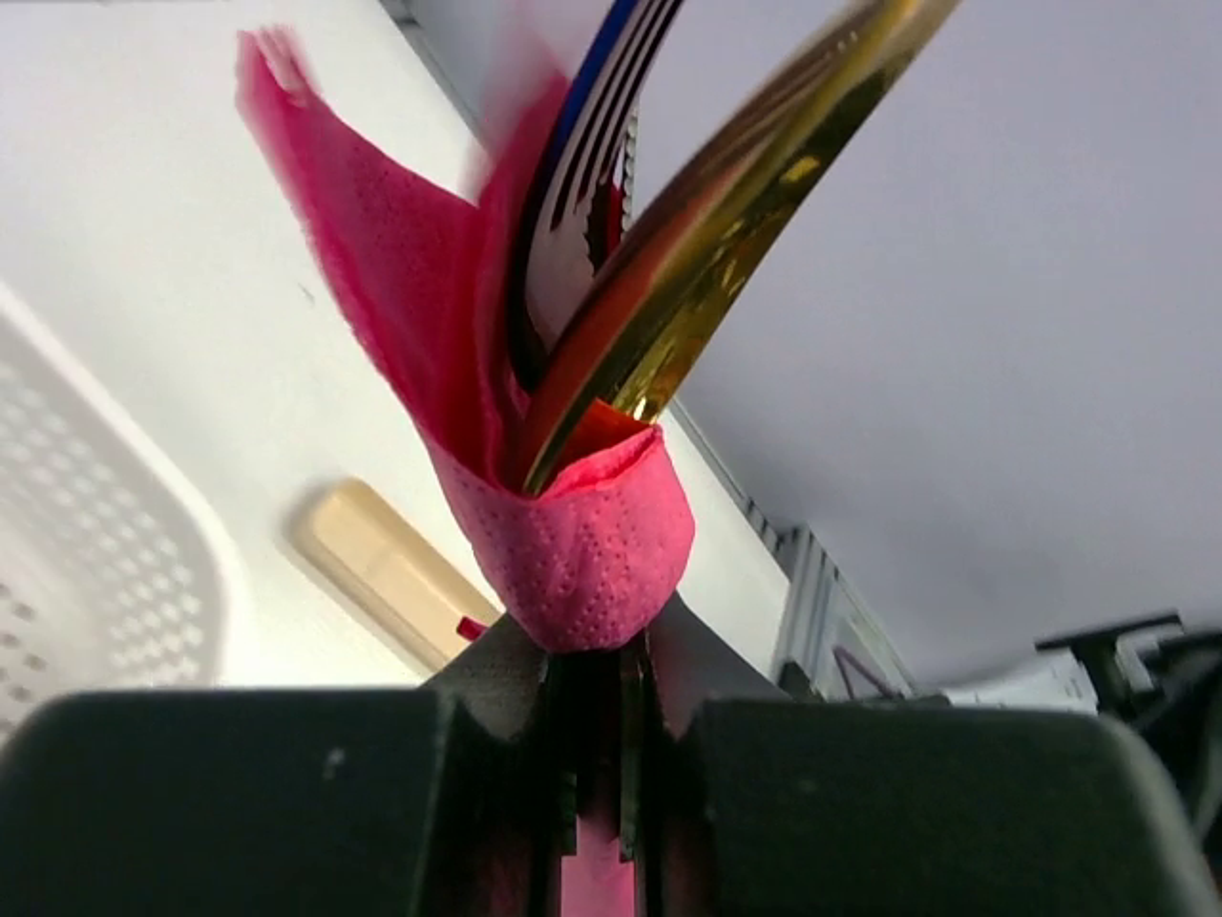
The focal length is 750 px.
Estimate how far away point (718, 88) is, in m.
0.689
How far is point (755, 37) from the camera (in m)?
0.657
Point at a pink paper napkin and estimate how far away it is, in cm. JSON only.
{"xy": [583, 562], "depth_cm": 8.4}
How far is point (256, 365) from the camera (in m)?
0.421
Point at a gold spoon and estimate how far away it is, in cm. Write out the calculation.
Position in the image: (655, 304)
Edge pixels: (665, 191), (760, 260)
Size in the image = sqrt((760 - 665)^2 + (260 - 191)^2) = 117 px
Actual size ≈ 1.3 cm
Depth = focal length * actual size / size in the image = 750 * 1.3 / 117 = 8.3 cm
